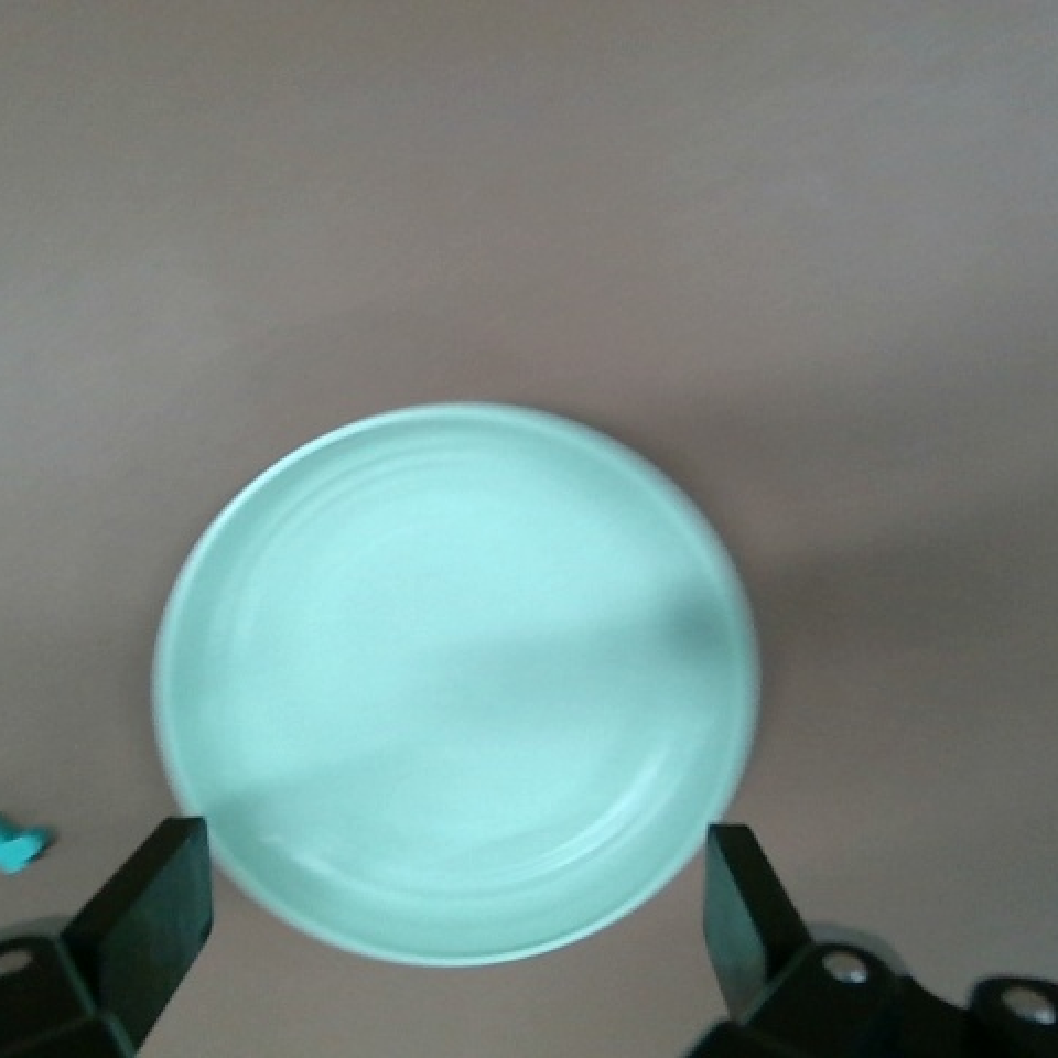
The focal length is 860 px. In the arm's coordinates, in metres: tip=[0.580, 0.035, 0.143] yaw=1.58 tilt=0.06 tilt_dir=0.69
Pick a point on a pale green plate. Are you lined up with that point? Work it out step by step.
Pale green plate: at (455, 666)
Spot straight below the gripper: (473, 638)
Error right in the picture ≈ -0.006 m
Error up in the picture ≈ -0.011 m
Picture right, in the arm's axes = (cos(yaw), sin(yaw)) = (cos(1.58), sin(1.58)) = (-0.009, 1.000)
Picture up, in the arm's axes = (-sin(yaw), cos(yaw)) = (-1.000, -0.009)
Move = error right * picture right + error up * picture up = -0.006 * (-0.009, 1.000) + (-0.011) * (-1.000, -0.009) = (0.011, -0.006) m
Goal = tip + move = (0.580, 0.035) + (0.011, -0.006) = (0.591, 0.029) m
Length of the move = sqrt(0.011^2 + (-0.006)^2) = 0.013 m
Lined up (within 0.02 m)? 0.013 < 0.02, so yes
